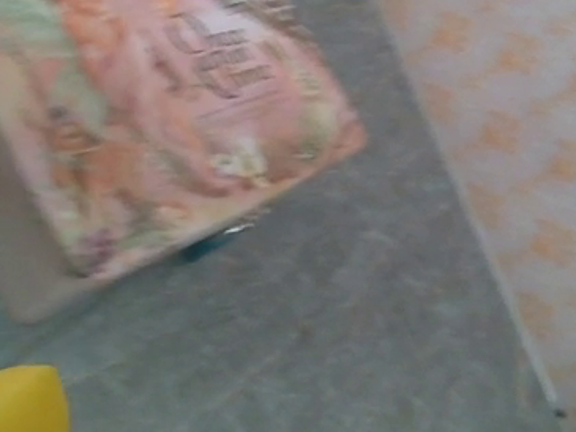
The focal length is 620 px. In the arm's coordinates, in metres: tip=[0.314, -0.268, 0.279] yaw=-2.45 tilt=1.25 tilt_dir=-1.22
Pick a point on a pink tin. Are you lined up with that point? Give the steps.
Pink tin: pixel (134, 87)
Spot straight below the gripper: below the picture
Offset right in the picture: about 0.017 m
Offset up in the picture: about 0.201 m
Picture right, in the arm's axes = (cos(yaw), sin(yaw)) = (cos(-2.45), sin(-2.45)) = (-0.770, -0.638)
Picture up, in the arm's axes = (-sin(yaw), cos(yaw)) = (0.638, -0.770)
Move = offset right * picture right + offset up * picture up = 0.017 * (-0.770, -0.638) + 0.201 * (0.638, -0.770) = (0.115, -0.166) m
Goal = tip + move = (0.314, -0.268) + (0.115, -0.166) = (0.429, -0.434) m
Distance to move = sqrt(0.115^2 + (-0.166)^2) = 0.202 m
Lined up (within 0.02 m)? 0.202 >= 0.02, so no
